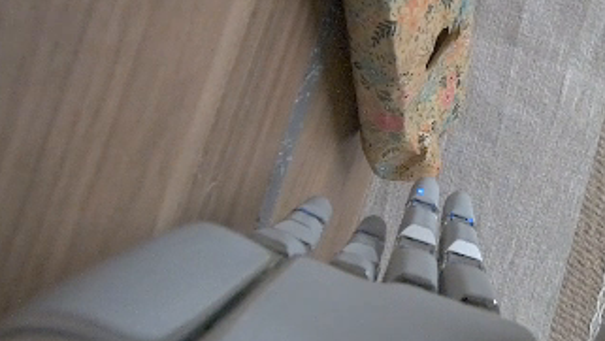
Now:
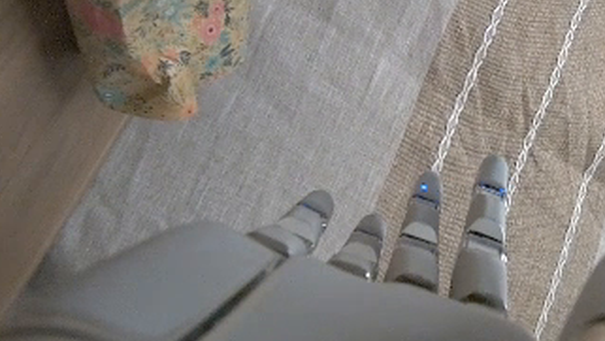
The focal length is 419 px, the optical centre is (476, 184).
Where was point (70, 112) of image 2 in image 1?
[350, 181]
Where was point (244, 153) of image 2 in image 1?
[460, 183]
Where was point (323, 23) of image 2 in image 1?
[510, 47]
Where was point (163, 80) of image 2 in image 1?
[421, 150]
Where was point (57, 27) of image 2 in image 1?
[346, 124]
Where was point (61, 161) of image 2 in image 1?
[345, 218]
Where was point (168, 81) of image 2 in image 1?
[425, 151]
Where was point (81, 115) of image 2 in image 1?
[354, 180]
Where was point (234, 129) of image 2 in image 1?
[449, 162]
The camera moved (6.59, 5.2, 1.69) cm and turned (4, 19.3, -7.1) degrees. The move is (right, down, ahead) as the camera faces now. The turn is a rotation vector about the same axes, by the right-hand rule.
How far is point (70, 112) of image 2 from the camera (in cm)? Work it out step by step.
Same point in image 1: (350, 181)
Lens distortion: small
Corrected for the turn = (350, 181) rotated by (-4, -19.3, 7.1) degrees = (171, 184)
Shift in x = 171 − 70 = 101 px
Pixels from centre = 171 − 476 = -305 px
Depth = (focal length × move right − pixels from centre × move ahead) ÷ shift = (419 × 6.59 − (-305) × 1.69) ÷ 101 = (2761.21 − (-515.45)) ÷ 101 = 3276.66 ÷ 101 = 32.4 cm
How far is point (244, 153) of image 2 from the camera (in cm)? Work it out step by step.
Same point in image 1: (460, 183)
Lens distortion: small
Corrected for the turn = (460, 183) rotated by (-4, -19.3, 7.1) degrees = (310, 202)
Shift in x = 310 − 244 = 66 px
Pixels from centre = 310 − 476 = -166 px
Depth = (focal length × move right − pixels from centre × move ahead) ÷ shift = (419 × 6.59 − (-166) × 1.69) ÷ 66 = (2761.21 − (-280.54)) ÷ 66 = 3041.75 ÷ 66 = 46.1 cm
